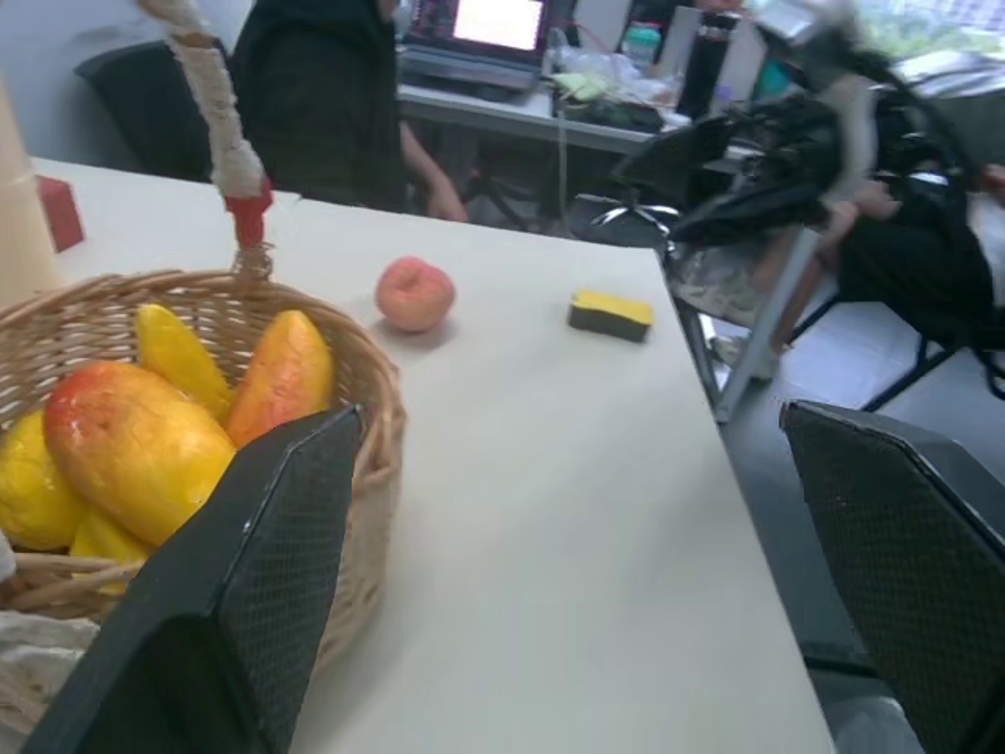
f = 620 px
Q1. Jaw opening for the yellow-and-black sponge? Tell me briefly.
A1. 3.3cm wide.

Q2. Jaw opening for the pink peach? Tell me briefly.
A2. 5.8cm wide.

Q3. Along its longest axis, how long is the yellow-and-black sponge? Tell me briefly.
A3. About 6.9cm, I think.

